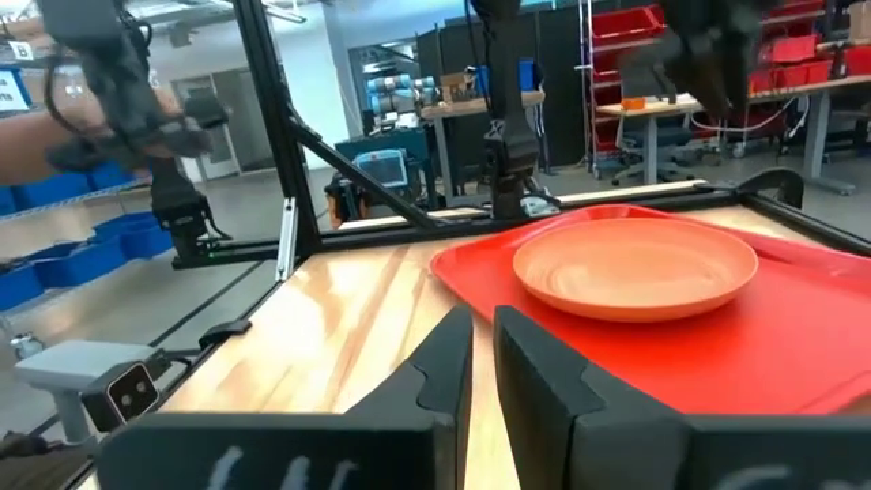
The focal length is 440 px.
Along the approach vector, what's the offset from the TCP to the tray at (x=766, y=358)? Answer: 19.5 centimeters.
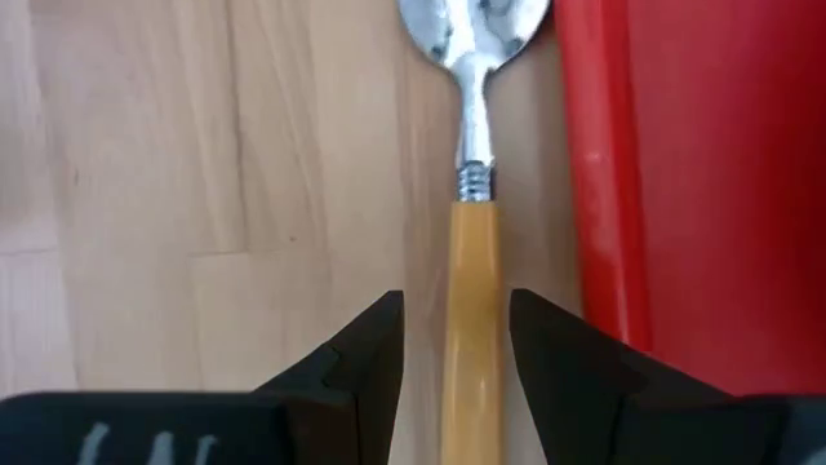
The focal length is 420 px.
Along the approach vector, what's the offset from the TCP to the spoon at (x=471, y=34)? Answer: 2.4 centimeters.
